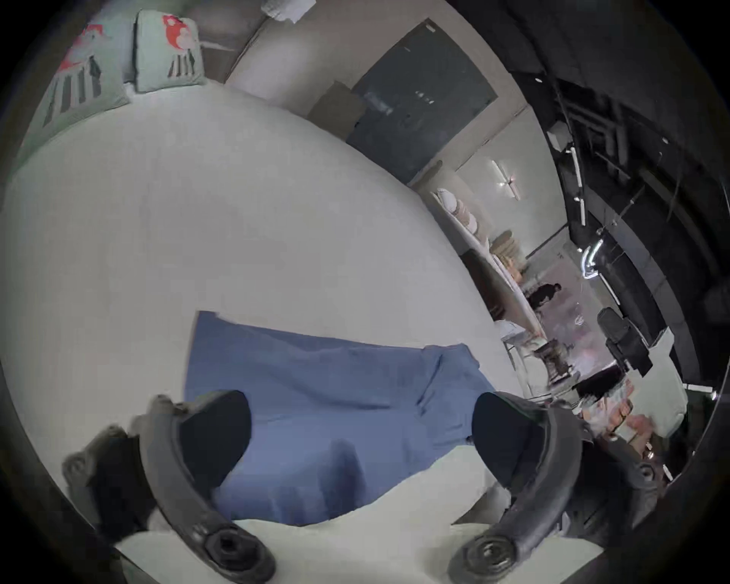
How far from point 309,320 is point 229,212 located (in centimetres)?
17.7

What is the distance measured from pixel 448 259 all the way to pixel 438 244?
0.091 m

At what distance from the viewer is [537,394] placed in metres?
2.679

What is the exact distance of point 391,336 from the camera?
0.304 metres

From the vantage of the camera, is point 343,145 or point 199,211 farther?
point 343,145

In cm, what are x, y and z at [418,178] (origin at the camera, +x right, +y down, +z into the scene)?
(76.8, -166.5, 284.7)

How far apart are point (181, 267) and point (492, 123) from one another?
370.1 cm

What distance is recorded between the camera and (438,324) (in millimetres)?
426

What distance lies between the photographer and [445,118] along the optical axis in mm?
2114

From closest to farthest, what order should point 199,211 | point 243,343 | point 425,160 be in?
point 243,343, point 199,211, point 425,160

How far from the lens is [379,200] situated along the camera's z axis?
26.44 inches

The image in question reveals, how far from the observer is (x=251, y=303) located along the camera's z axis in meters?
0.192

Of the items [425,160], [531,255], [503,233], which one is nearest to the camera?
[425,160]

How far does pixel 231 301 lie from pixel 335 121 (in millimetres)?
1831

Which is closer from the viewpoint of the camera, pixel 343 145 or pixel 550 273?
pixel 343 145

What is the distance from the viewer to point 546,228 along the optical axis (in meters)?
3.909

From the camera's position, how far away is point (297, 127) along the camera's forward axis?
674 millimetres

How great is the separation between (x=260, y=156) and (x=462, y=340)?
24.17 inches

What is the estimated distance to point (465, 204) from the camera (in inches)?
116.72

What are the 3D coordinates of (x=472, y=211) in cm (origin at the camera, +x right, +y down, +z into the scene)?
(172.0, -130.4, 308.2)

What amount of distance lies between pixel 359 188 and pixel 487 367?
2.074ft

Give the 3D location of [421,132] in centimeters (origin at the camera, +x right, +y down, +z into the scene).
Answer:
(72.2, -208.8, 227.1)

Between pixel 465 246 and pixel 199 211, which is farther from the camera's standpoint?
pixel 465 246
